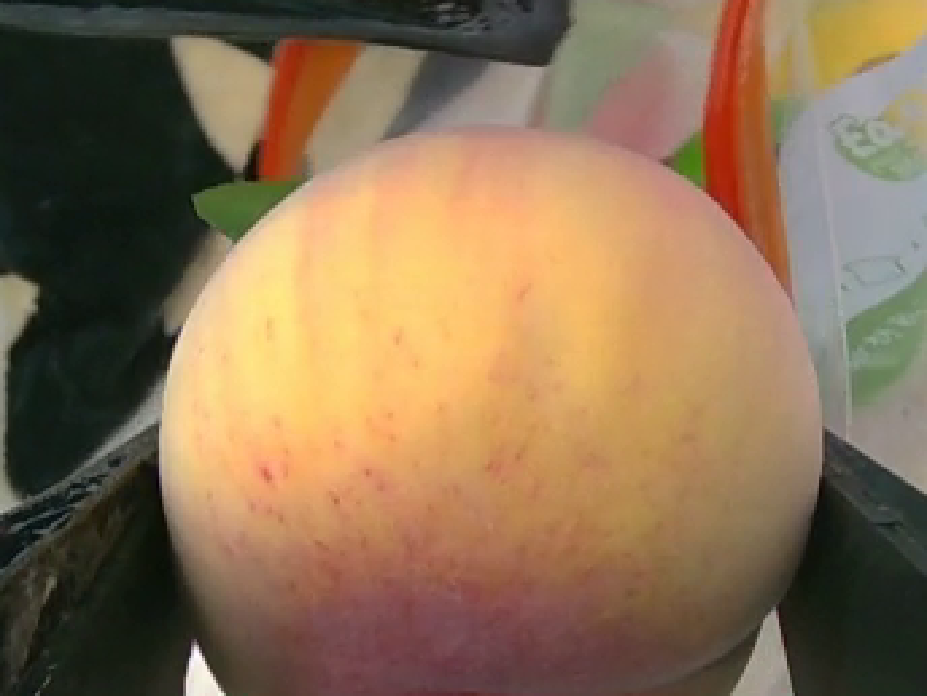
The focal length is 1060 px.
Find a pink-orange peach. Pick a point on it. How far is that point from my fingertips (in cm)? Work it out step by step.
Where the fingertips would meet: at (501, 435), depth ~ 14.9 cm
Pink-orange peach: at (494, 416), depth ~ 9.2 cm
Forward = object depth - fingertip depth = 9.2 - 14.9 = -5.7 cm
Right of the fingertips ~ 0.1 cm
Down from the fingertips ~ -0.9 cm
Distance = sqrt(forward**2 + right**2 + down**2) = sqrt((-5.7)**2 + 0.1**2 + (-0.9)**2) = 5.8 cm
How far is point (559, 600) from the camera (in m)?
0.092
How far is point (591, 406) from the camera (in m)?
0.093
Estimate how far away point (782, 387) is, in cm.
10.5
